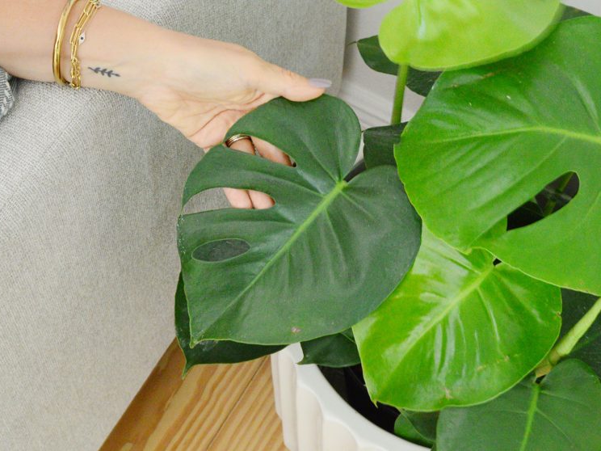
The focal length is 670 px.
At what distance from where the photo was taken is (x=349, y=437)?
2.34 ft

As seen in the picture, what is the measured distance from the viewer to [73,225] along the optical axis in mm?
735

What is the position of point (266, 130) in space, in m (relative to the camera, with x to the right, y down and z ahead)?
(-0.03, -0.09, 0.62)

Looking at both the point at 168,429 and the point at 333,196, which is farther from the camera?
the point at 168,429

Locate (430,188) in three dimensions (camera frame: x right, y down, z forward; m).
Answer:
(0.10, -0.03, 0.51)

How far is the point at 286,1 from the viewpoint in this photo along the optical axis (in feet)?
3.20

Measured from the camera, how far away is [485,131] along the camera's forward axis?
518 mm

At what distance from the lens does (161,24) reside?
0.78m

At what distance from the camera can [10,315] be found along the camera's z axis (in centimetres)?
70

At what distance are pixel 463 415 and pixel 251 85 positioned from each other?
395 mm

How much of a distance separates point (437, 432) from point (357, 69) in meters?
0.95

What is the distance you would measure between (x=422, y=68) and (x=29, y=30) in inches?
18.2

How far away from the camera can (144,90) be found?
75 centimetres

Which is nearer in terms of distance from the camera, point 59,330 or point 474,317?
point 474,317

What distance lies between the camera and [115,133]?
2.45 feet

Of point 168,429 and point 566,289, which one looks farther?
point 168,429

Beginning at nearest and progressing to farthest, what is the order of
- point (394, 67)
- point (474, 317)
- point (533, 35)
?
point (533, 35), point (474, 317), point (394, 67)

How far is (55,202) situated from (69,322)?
174 millimetres

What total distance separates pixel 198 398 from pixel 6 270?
56 centimetres

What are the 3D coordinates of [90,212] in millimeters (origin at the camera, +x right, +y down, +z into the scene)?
(-236, -15, 754)

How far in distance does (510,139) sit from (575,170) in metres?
0.05

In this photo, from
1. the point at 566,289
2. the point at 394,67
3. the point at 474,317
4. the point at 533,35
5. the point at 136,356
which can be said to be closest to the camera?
the point at 533,35

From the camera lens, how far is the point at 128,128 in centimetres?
77
